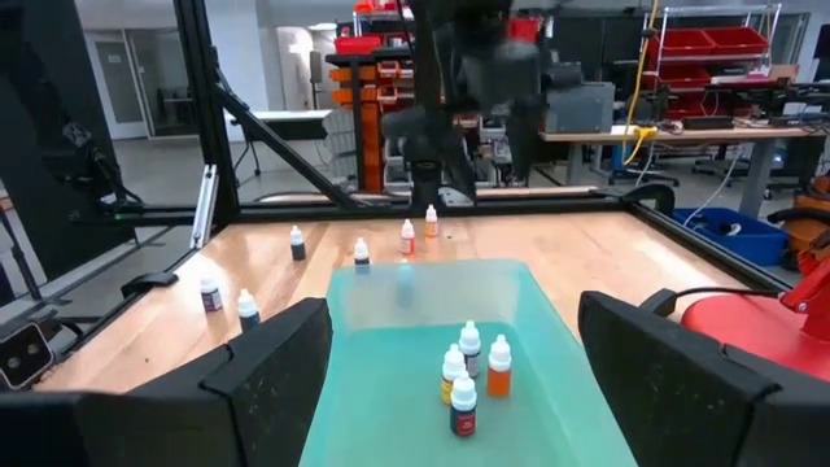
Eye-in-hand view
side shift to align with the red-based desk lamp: right 12 inches
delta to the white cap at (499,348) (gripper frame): right 2 inches, down 5 inches, forward 7 inches
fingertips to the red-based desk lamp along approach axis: 8 inches
